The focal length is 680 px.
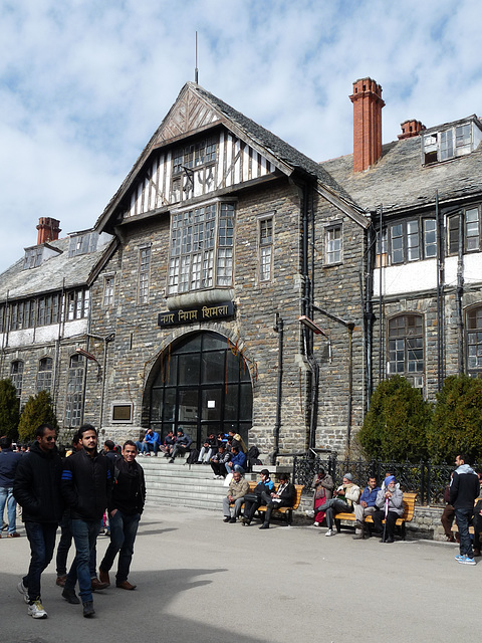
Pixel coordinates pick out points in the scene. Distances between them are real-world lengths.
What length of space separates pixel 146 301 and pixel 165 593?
61.6 ft

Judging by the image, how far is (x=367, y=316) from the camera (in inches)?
792

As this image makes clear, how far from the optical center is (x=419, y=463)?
16.2 meters

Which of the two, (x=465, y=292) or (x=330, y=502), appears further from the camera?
(x=465, y=292)

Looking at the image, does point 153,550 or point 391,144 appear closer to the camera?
point 153,550

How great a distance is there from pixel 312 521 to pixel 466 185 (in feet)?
33.6

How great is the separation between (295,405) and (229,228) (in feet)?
22.2

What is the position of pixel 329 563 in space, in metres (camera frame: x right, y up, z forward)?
(1.30, -3.54, 10.03)

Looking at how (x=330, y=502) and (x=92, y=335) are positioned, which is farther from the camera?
(x=92, y=335)

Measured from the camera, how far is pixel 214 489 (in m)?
19.1

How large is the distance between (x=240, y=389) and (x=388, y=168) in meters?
9.22

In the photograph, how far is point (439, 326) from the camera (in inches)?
739

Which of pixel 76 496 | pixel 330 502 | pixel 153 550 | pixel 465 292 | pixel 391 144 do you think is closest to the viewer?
pixel 76 496

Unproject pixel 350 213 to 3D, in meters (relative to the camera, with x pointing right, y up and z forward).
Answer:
(3.36, 3.29, 20.88)

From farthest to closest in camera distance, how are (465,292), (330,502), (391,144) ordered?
1. (391,144)
2. (465,292)
3. (330,502)

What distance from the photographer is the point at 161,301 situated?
25016mm

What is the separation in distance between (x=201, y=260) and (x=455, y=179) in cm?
874

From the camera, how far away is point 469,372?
18297 mm

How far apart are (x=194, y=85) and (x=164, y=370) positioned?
1034 cm

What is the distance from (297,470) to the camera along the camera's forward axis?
17859mm

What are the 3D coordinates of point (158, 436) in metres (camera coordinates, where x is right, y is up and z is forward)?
(-2.97, -4.12, 24.52)

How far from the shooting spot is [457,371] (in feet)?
60.2

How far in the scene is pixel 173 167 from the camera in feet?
82.9
